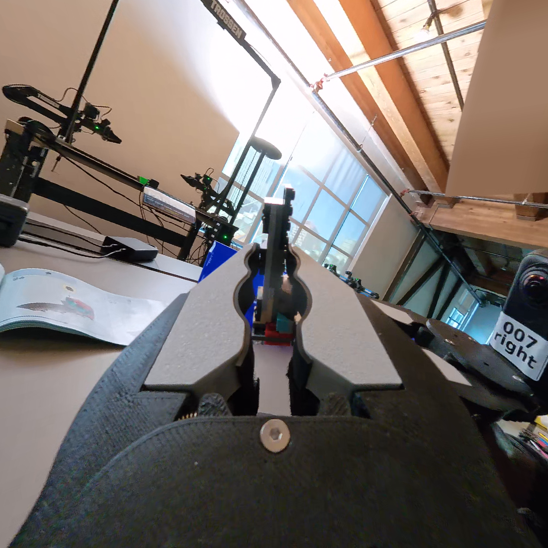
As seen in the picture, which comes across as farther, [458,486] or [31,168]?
[31,168]

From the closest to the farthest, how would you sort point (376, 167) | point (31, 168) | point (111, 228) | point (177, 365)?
point (177, 365) < point (31, 168) < point (111, 228) < point (376, 167)

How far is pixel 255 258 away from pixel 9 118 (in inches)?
108.87

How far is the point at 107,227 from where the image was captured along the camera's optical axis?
7.237 ft

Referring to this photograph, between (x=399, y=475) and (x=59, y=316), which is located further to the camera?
(x=59, y=316)

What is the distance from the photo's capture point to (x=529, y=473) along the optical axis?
165 millimetres

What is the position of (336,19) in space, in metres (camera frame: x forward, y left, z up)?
(2.302, -0.587, 2.431)

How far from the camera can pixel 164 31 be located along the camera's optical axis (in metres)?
2.024

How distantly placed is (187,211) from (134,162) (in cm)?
120.2

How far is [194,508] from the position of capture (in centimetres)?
4.1

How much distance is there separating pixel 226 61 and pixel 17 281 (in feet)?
9.657

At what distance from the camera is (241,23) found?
2.255 metres

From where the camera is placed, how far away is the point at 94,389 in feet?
0.207

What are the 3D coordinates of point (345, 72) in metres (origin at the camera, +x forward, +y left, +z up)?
(2.465, -0.723, 2.055)

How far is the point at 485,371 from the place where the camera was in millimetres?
152

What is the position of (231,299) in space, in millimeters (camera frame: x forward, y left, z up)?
(92, 16, -10)

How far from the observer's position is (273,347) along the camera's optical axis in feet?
1.449

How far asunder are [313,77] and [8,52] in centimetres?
269.7

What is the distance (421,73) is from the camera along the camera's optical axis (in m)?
2.755

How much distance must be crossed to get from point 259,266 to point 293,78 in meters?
3.467

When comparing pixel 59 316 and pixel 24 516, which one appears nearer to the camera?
pixel 24 516

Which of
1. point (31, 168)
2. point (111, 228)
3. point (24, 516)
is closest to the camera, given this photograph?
point (24, 516)

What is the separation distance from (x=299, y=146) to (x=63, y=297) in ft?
11.527
